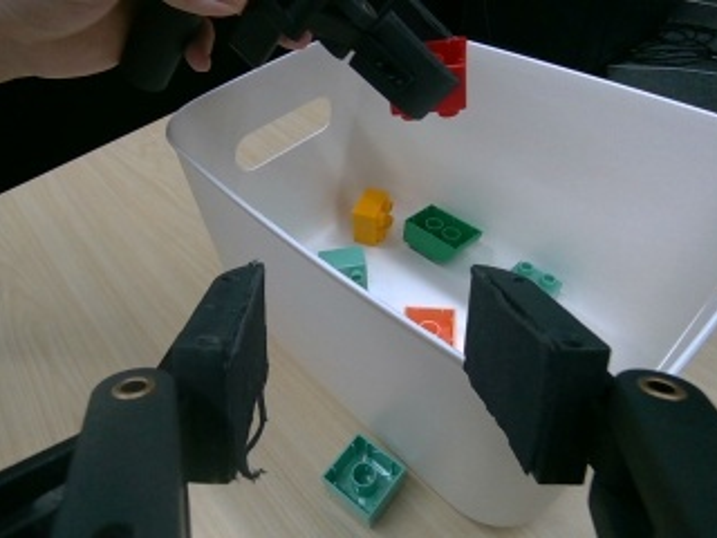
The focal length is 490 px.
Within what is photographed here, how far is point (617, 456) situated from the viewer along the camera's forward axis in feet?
0.222

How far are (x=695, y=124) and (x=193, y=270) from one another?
333mm

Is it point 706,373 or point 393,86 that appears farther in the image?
point 706,373

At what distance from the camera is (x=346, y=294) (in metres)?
0.180

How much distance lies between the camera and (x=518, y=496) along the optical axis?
0.203 m

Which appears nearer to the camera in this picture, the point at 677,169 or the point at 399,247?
the point at 677,169

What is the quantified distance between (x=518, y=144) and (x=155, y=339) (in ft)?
0.916

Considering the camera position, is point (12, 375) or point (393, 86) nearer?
point (393, 86)

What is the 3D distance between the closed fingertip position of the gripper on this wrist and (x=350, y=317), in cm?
7.9

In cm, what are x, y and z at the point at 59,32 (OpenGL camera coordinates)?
(-11.6, 9.2, -18.0)

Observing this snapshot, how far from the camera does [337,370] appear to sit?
0.836ft

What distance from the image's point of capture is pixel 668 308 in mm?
273

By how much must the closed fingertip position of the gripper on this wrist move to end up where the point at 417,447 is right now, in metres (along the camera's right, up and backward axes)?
(0.026, -0.077, -0.118)

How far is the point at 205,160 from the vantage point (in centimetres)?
28.9

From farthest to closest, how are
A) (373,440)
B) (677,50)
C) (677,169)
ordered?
(677,50) > (373,440) > (677,169)

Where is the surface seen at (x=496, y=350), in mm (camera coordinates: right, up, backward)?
(24, -14, -88)

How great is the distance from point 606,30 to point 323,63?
1687mm

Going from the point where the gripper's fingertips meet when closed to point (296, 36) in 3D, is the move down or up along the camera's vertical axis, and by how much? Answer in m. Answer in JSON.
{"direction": "up", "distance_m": 0.085}

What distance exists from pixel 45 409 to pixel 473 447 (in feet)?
0.915

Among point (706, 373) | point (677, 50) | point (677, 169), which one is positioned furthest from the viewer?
point (677, 50)

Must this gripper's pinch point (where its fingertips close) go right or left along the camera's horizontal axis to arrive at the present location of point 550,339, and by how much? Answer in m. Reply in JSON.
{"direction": "right", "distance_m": 0.026}

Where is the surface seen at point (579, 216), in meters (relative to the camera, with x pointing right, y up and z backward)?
(0.133, 0.032, -0.304)

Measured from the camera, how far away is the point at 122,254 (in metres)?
0.405

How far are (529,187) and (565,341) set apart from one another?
27.0cm

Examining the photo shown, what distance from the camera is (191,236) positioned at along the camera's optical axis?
1.357 feet

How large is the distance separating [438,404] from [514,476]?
41 millimetres

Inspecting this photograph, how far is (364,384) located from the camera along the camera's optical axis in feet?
0.765
